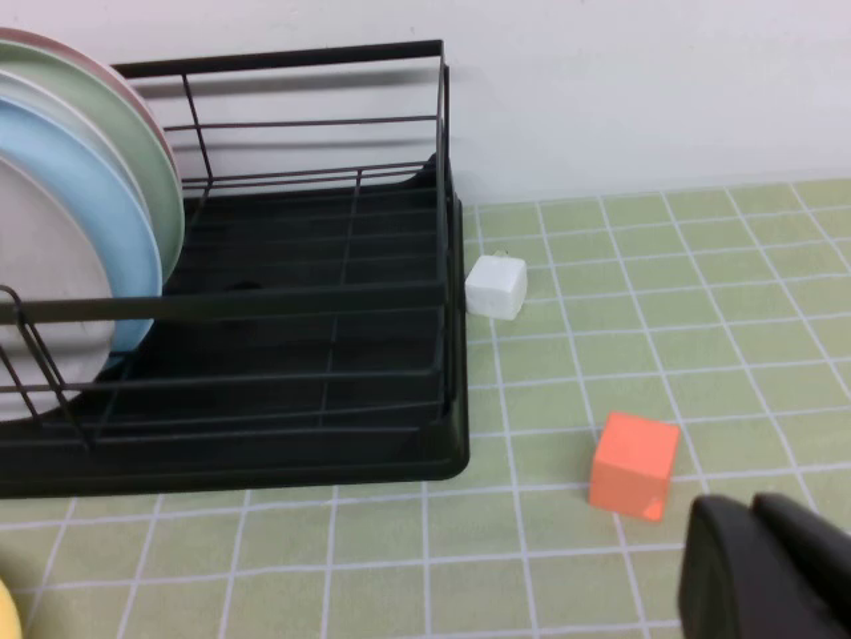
Side to side, the width of the orange cube is about 3.9 centimeters.
The camera sees the orange cube at a depth of 40.9 centimeters.
